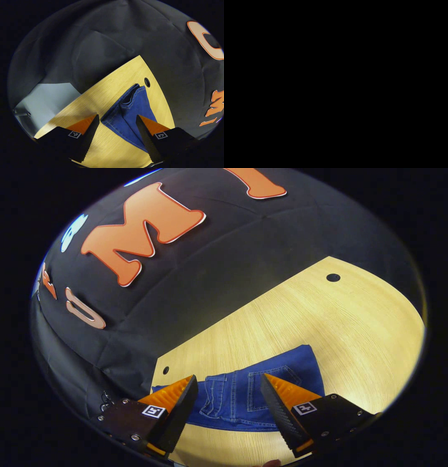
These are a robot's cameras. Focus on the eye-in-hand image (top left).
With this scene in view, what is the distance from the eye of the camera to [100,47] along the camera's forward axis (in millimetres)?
410

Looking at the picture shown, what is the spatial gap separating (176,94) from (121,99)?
469 mm

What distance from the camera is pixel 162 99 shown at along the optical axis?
1.416 ft

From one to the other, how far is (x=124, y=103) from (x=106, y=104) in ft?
0.17

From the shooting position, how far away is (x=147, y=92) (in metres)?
0.34

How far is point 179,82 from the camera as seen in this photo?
328mm

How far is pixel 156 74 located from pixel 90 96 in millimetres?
451

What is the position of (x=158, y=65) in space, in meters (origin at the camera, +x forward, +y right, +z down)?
(0.388, 0.286, -0.133)

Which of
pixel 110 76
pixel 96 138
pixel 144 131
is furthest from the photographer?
pixel 110 76

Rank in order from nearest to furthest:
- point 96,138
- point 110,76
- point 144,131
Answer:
point 144,131 → point 96,138 → point 110,76

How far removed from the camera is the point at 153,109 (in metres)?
0.33

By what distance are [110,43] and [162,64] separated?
352 millimetres

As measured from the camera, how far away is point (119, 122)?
0.18 m

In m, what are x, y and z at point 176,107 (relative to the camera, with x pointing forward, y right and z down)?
(0.440, 0.557, 0.235)

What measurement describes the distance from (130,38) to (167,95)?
536mm

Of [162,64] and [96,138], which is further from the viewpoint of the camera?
[162,64]

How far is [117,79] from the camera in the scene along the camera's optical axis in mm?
258

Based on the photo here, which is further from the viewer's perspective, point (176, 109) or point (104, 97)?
point (176, 109)

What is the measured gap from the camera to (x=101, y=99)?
194mm

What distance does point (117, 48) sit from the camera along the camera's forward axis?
43.6cm

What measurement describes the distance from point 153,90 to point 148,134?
0.37m

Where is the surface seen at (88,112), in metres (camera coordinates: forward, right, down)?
(0.160, -0.056, 0.076)

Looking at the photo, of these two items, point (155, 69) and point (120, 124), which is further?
point (155, 69)
